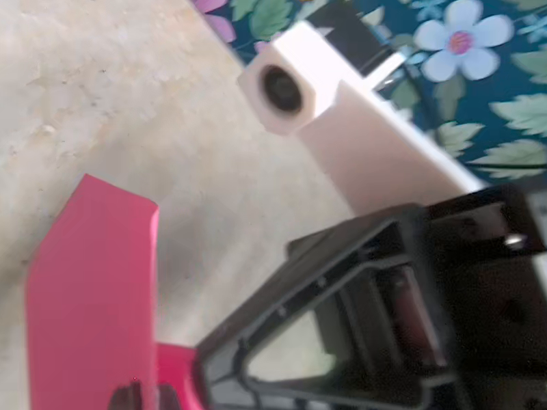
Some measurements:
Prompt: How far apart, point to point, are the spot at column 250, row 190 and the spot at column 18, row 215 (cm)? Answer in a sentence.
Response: The spot at column 18, row 215 lies at a distance from the spot at column 250, row 190 of about 23.7 cm.

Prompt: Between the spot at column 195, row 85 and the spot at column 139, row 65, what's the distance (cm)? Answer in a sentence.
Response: The distance of the spot at column 195, row 85 from the spot at column 139, row 65 is about 7.5 cm.

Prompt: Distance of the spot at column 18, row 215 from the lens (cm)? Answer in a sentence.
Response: The spot at column 18, row 215 lies at roughly 23.6 cm from the camera.

